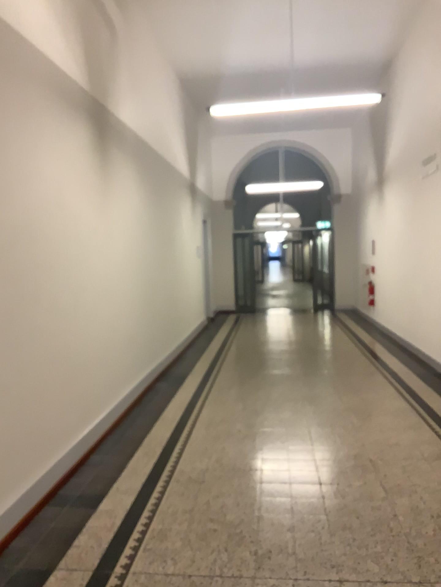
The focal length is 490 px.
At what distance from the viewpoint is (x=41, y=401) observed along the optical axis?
10.5 ft

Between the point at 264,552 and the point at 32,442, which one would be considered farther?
the point at 32,442

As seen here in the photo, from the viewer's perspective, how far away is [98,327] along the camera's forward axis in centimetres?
431

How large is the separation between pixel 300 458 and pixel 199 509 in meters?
0.98

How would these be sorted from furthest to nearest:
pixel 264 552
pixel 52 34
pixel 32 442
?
pixel 52 34
pixel 32 442
pixel 264 552

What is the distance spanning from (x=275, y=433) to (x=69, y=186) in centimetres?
263

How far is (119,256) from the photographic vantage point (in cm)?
493

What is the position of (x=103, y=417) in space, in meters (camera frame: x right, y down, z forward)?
(-1.02, 1.15, 4.32)

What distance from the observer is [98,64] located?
14.7 feet

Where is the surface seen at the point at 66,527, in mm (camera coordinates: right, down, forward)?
(-876, 1380, 2822)

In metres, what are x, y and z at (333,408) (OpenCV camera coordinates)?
(1.10, 1.17, 4.77)

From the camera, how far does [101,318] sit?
4.38 m

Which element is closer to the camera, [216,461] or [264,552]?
[264,552]

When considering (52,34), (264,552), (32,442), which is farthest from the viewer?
(52,34)

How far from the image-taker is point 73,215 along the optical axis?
12.5 feet

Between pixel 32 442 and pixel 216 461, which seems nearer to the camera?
pixel 32 442

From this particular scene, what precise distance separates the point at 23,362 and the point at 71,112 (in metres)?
2.02

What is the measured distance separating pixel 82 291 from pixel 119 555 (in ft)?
6.65

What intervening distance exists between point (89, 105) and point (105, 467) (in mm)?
2979

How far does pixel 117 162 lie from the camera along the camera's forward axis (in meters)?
4.88

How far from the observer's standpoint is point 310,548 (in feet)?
8.43

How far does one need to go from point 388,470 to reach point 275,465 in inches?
30.8

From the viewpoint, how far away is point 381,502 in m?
3.01
